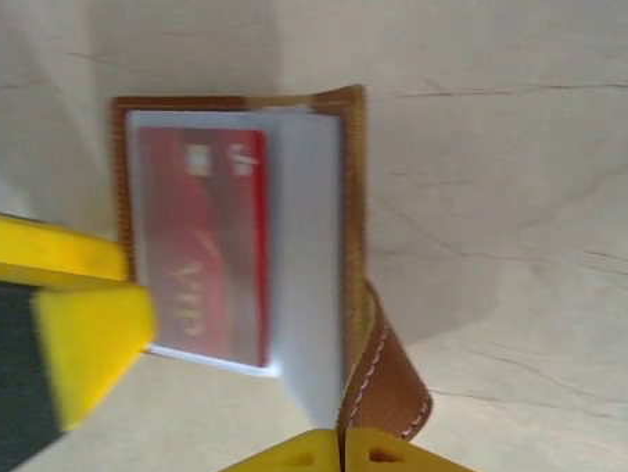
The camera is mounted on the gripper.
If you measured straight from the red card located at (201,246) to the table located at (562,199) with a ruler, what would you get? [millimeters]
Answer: Between the red card located at (201,246) and the table located at (562,199), the distance is 125 mm.
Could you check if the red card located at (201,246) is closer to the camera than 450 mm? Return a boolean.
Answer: True
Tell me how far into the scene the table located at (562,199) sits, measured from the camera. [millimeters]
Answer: The depth of the table located at (562,199) is 161 mm.
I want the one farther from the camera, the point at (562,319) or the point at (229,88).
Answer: Measured from the camera, the farther of the point at (562,319) and the point at (229,88) is the point at (229,88).
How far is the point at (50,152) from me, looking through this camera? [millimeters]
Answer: In camera coordinates, the point at (50,152) has a depth of 237 mm.
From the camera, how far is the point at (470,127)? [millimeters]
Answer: The picture puts the point at (470,127) at a depth of 168 mm.
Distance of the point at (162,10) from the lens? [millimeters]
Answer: From the viewpoint of this photo, the point at (162,10) is 204 mm away.
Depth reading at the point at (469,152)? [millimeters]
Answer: The point at (469,152) is at a depth of 169 mm.
